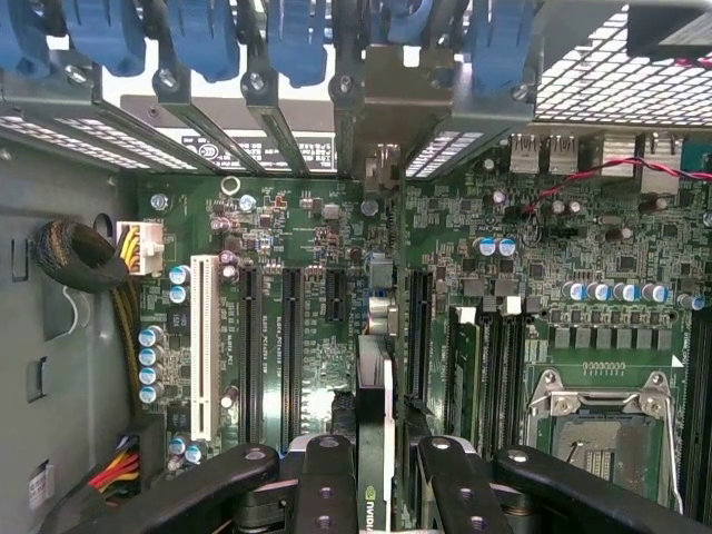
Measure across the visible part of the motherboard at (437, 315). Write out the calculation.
Physical span ~ 27.3 cm
Edges: (142, 295), (690, 333)
Apparent span = sqrt((690 - 142)**2 + (333 - 295)**2) = 549 px
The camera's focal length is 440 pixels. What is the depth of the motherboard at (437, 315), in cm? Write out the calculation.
Depth = focal length * physical span / apparent span = 440 * 27.3 / 549 = 21.9 cm
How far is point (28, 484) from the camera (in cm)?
15.0
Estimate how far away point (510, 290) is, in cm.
21.3
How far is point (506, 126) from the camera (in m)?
0.109
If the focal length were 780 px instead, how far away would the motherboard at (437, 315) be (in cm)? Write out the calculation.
Depth = focal length * physical span / apparent span = 780 * 27.3 / 549 = 38.8 cm
